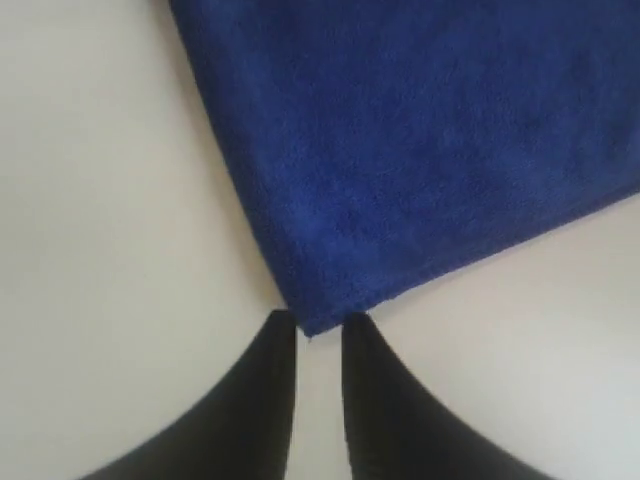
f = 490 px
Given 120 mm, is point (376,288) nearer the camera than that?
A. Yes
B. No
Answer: B.
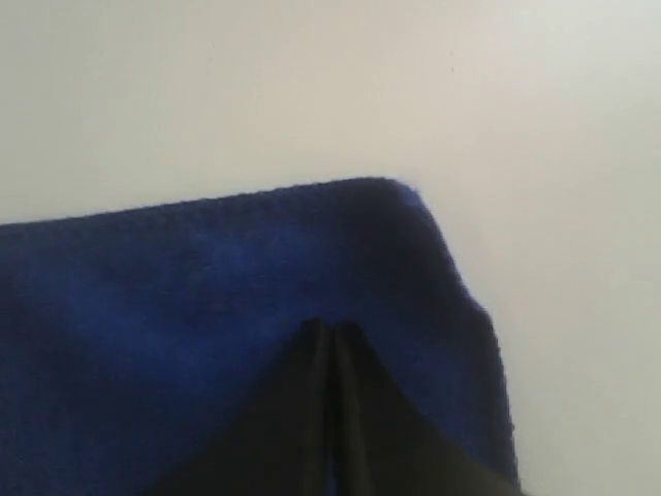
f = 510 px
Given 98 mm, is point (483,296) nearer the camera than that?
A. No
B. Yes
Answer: A.
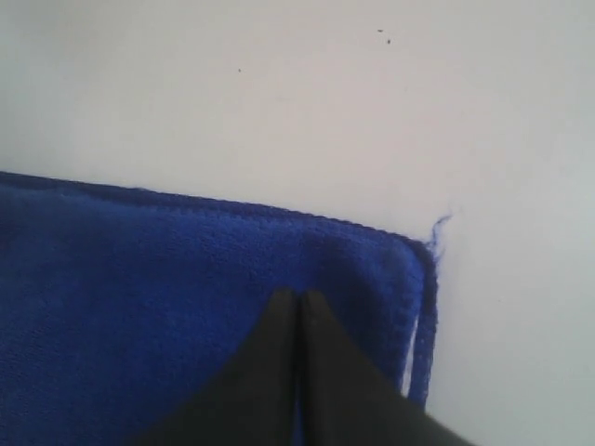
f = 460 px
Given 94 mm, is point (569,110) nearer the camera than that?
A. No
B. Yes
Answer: A.
